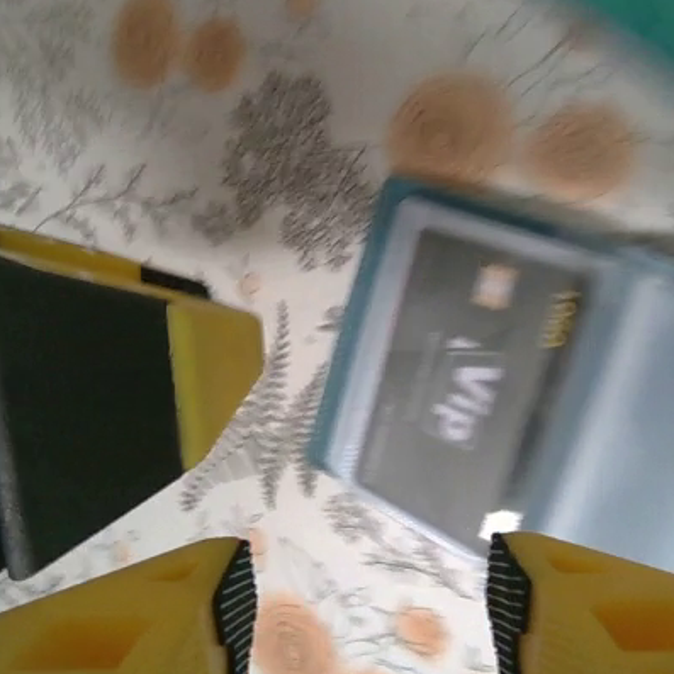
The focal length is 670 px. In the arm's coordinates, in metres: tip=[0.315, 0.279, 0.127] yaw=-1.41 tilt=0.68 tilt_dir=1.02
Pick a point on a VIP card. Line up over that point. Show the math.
VIP card: at (467, 381)
Going straight down, the gripper lands at: (565, 432)
Offset right in the image ≈ -0.028 m
Offset up in the image ≈ 0.013 m
Image right, in the arm's axes = (cos(yaw), sin(yaw)) = (cos(-1.41), sin(-1.41)) = (0.160, -0.987)
Image up, in the arm's axes = (-sin(yaw), cos(yaw)) = (0.987, 0.160)
Move = offset right × image right + offset up × image up = -0.028 × (0.160, -0.987) + 0.013 × (0.987, 0.160) = (0.008, 0.030) m
Goal = tip + move = (0.315, 0.279) + (0.008, 0.030) = (0.323, 0.309) m
Distance to move = √(0.008² + 0.030²) = 0.031 m
Lined up to begin with (within 0.02 m)? 0.031 ≥ 0.02, so no
